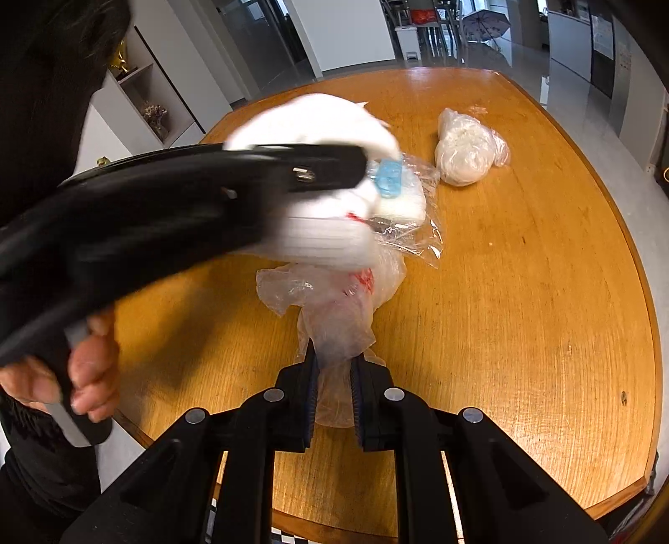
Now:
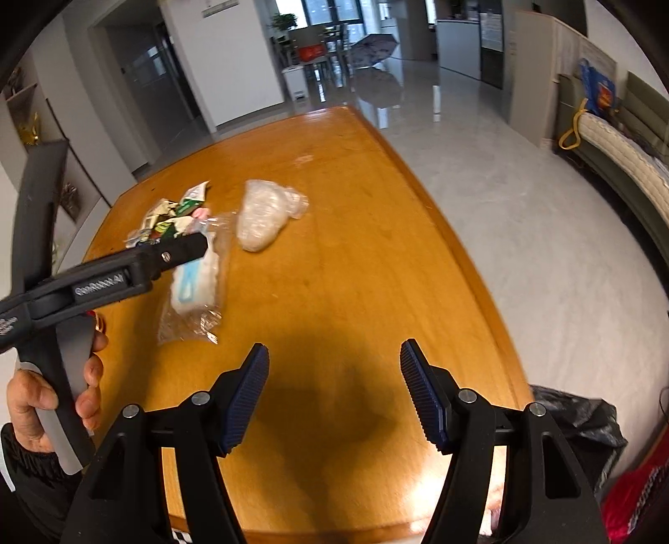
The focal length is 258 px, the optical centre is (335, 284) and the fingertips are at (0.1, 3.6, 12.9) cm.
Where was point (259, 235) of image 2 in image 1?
[476, 169]
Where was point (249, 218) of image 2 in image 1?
[461, 148]
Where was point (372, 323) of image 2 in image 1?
[583, 303]
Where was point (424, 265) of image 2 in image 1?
[616, 259]
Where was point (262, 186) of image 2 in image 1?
[467, 118]
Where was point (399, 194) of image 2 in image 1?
[584, 179]
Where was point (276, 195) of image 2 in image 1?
[486, 132]
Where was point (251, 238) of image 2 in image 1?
[466, 170]
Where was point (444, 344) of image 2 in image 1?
[629, 343]
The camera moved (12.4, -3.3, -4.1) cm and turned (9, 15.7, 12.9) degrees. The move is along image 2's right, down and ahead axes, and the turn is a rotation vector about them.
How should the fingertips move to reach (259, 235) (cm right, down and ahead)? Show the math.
Same point in image 1: (476, 169)
Lens distortion: too large to triangulate
Depth ≈ 26.8 cm
Right of the camera ≈ -8.2 cm
Down from the camera ≈ -5.3 cm
From the fingertips = (right, down, depth) − fingertips = (-8.2, -5.3, 26.8) − (0.1, 3.6, 12.9) = (-8.3, -8.9, 13.9) cm
Between the fingers? no
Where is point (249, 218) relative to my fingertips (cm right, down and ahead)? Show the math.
Same point in image 1: (461, 148)
Lens distortion: too large to triangulate
Depth ≈ 27.9 cm
Right of the camera ≈ -9.9 cm
Down from the camera ≈ -7.5 cm
From the fingertips = (right, down, depth) − fingertips = (-9.9, -7.5, 27.9) − (0.1, 3.6, 12.9) = (-10.0, -11.1, 15.0) cm
Between the fingers? no
